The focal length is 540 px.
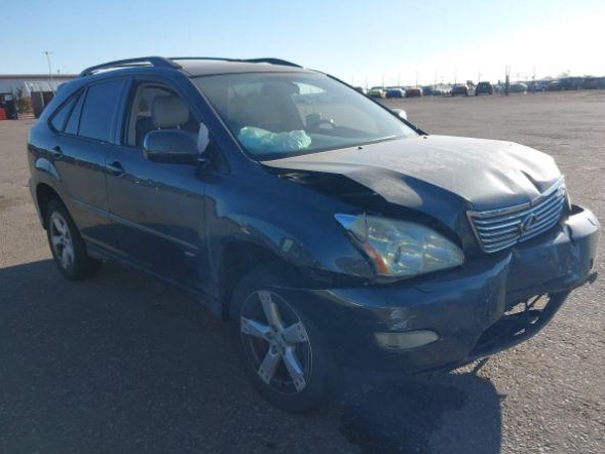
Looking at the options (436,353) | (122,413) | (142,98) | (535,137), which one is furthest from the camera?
(535,137)

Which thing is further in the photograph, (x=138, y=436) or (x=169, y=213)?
(x=169, y=213)

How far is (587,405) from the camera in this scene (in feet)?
9.36

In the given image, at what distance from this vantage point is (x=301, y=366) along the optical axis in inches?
110

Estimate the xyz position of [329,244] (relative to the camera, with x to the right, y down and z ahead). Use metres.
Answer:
(0.12, 0.08, 2.50)

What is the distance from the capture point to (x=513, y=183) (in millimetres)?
2841

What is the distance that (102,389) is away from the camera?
324 cm

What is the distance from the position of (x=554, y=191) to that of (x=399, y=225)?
1159mm

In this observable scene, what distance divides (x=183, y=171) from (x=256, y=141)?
19.6 inches

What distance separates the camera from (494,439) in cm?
264

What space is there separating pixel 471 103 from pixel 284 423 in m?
42.9

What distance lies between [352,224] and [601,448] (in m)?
1.56

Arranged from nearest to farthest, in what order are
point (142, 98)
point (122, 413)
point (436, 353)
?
point (436, 353) < point (122, 413) < point (142, 98)

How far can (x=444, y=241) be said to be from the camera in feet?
8.26

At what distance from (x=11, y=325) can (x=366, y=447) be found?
3.03 metres

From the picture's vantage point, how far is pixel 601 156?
10747 mm

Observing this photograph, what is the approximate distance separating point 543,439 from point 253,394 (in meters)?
1.54

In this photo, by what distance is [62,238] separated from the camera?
17.0 ft

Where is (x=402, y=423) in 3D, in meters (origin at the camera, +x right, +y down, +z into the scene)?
(0.51, 1.01, 2.79)

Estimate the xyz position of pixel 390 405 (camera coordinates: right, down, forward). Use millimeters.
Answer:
(482, 973, 2957)

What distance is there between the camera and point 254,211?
9.39 feet

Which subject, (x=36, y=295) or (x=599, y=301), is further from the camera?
(x=36, y=295)
